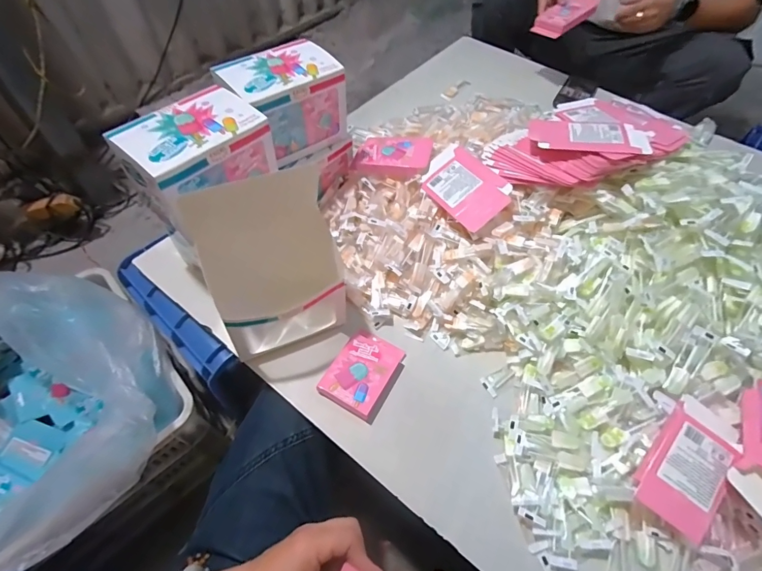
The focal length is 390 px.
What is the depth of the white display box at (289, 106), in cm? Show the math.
Opposite edges: (211, 69), (346, 132)
Actual span: about 24.1 cm
Span in pixels = sqrt((346 - 211)^2 + (132 - 69)^2) = 149 px
Distance from the camera = focal length * actual span / span in pixels = 390 * 24.1 / 149 = 63.1 cm
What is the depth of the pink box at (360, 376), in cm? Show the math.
Opposite edges: (382, 338), (342, 407)
Actual span: about 11.6 cm
Span in pixels = sqrt((382 - 342)^2 + (407 - 338)^2) = 80 px
Distance from the camera = focal length * actual span / span in pixels = 390 * 11.6 / 80 = 56.5 cm
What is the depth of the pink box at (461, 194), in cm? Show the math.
Opposite edges: (434, 158), (497, 214)
Actual span: about 14.2 cm
Span in pixels = sqrt((497 - 434)^2 + (214 - 158)^2) = 84 px
Distance from the camera = focal length * actual span / span in pixels = 390 * 14.2 / 84 = 65.9 cm
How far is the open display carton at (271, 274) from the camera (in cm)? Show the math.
Opposite edges: (243, 179), (285, 345)
Actual span: about 22.5 cm
Span in pixels = sqrt((285 - 243)^2 + (345 - 179)^2) = 171 px
Distance from the camera = focal length * actual span / span in pixels = 390 * 22.5 / 171 = 51.3 cm
